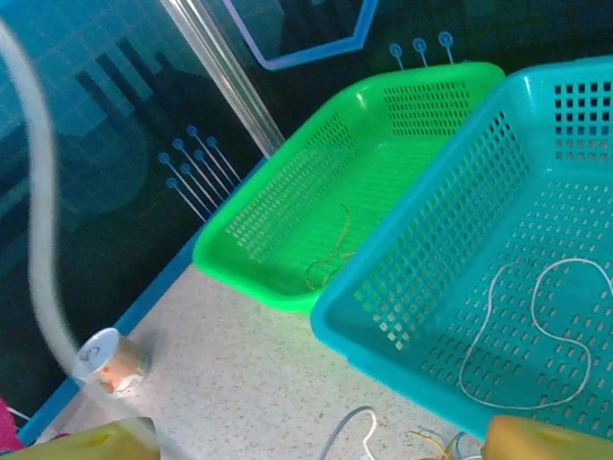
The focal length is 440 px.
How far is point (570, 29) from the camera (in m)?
0.448
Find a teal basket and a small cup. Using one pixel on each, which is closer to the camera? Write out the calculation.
Teal basket: pixel (557, 172), depth ≈ 46.5 cm
Small cup: pixel (110, 358), depth ≈ 54.2 cm
Depths: 46.5 < 54.2
Answer: teal basket
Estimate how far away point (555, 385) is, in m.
0.327
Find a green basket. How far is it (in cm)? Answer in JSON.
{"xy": [301, 217], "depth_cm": 62.7}
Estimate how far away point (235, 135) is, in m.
0.833
